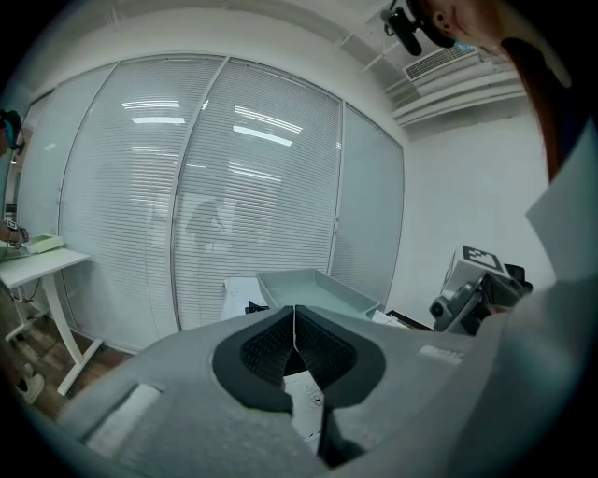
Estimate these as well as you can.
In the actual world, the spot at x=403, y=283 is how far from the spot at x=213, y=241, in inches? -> Around 73.9 in.
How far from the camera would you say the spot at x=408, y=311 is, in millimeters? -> Around 1264 mm.
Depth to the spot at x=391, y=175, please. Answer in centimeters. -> Around 128.0 cm.
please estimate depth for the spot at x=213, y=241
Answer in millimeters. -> Around 732 mm.
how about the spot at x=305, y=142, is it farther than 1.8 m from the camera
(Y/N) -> N.
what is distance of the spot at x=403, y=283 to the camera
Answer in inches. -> Around 53.7 in.
